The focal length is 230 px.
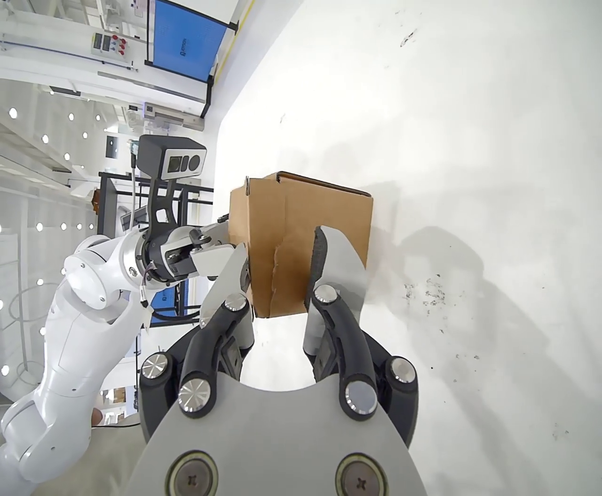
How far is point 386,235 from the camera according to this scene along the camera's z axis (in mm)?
153

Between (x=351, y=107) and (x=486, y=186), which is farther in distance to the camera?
(x=351, y=107)

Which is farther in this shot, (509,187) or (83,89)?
(83,89)

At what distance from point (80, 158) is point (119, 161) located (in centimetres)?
64.3

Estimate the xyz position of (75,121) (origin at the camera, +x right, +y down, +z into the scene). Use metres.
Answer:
(-3.664, -2.105, 3.736)

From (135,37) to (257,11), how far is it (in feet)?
6.24

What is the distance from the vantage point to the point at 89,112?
3810 millimetres

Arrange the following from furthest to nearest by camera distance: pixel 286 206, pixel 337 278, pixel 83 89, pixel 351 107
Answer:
1. pixel 83 89
2. pixel 351 107
3. pixel 286 206
4. pixel 337 278

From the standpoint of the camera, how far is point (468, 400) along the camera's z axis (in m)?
0.10

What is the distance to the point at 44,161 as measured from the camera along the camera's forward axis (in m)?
3.74

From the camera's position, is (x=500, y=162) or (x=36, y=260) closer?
(x=500, y=162)

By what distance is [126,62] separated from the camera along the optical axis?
2.78 metres

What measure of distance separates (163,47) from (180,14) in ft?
1.71

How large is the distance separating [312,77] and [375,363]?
27.1 cm

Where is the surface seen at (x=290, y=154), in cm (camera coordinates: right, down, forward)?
(0.3, -10.7, 27.5)

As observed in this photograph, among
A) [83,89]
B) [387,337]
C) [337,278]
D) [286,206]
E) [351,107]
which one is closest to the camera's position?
[337,278]

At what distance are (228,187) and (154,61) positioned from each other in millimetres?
3638

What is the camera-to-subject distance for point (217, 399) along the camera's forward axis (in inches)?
2.23

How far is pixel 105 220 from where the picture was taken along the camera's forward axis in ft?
3.28

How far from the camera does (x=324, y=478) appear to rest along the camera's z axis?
4.5 cm

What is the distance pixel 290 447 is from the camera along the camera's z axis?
49 mm

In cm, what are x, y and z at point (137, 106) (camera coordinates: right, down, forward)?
(-216.9, -197.1, 320.1)

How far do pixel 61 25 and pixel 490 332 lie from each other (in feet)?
14.75
